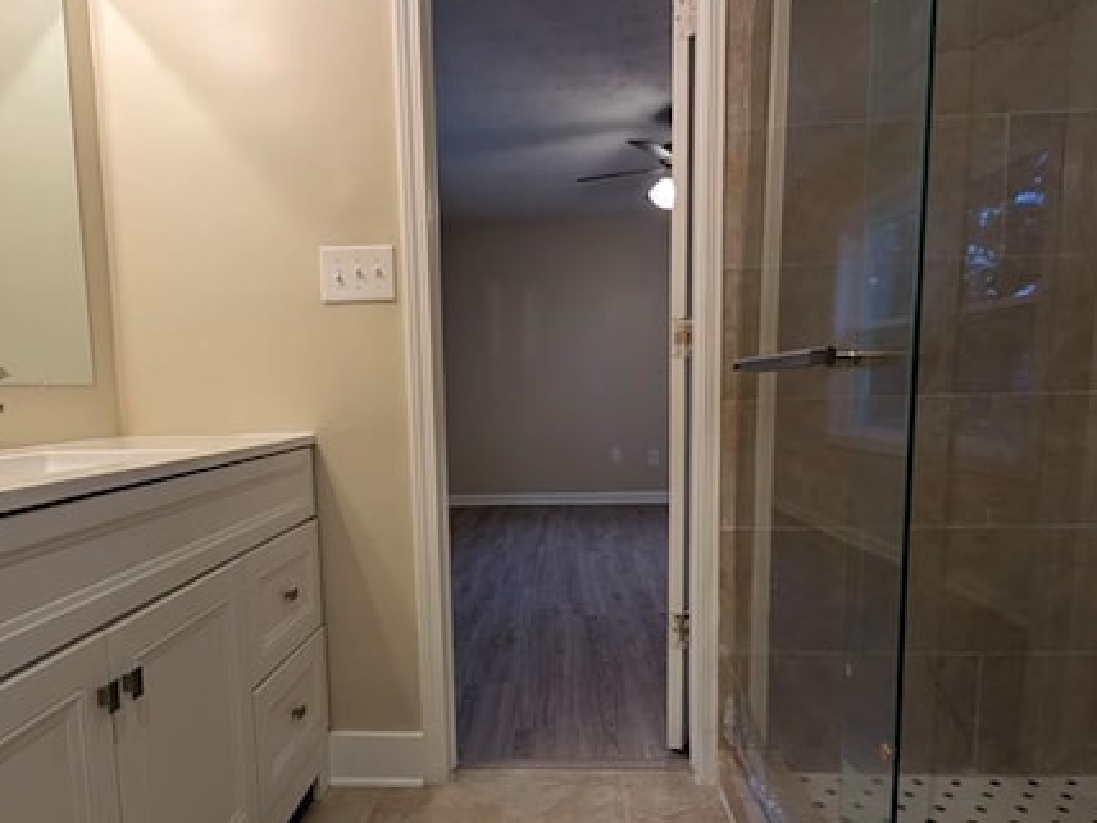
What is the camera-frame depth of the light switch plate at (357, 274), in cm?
166.9
